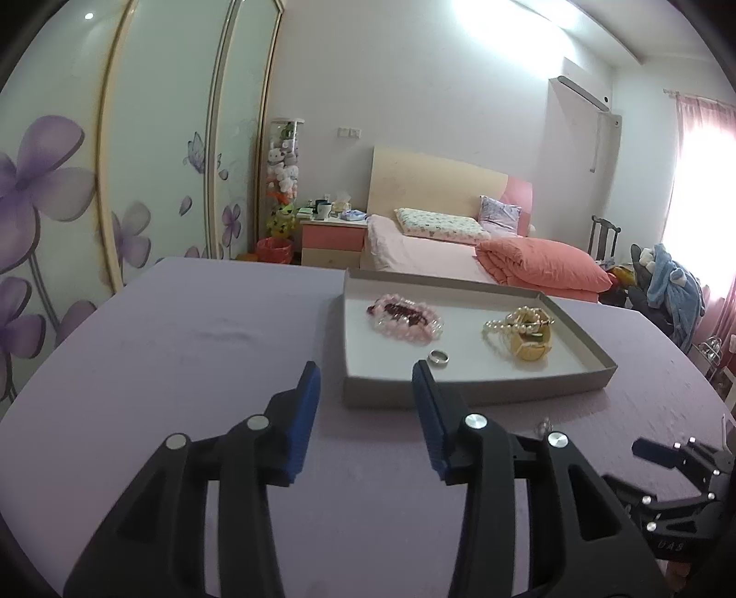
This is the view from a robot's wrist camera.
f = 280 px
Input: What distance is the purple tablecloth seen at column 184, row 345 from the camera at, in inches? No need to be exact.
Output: 10 in
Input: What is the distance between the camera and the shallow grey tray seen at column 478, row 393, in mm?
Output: 215 mm
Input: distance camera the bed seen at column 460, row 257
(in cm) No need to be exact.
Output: 160 cm
